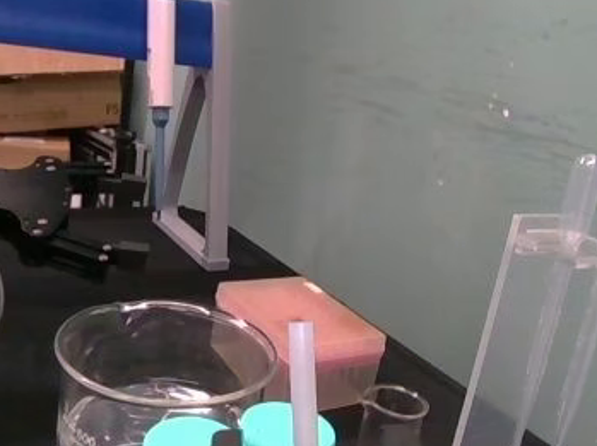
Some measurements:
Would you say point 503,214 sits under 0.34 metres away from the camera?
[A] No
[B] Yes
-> [A] No
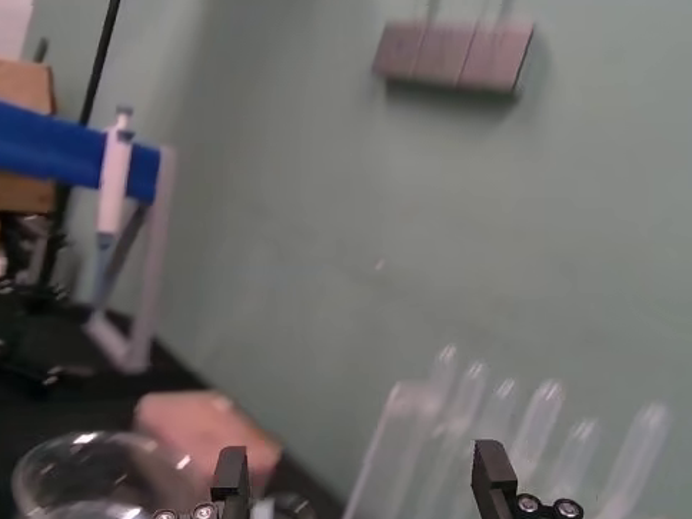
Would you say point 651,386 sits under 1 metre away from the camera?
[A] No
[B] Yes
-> [B] Yes
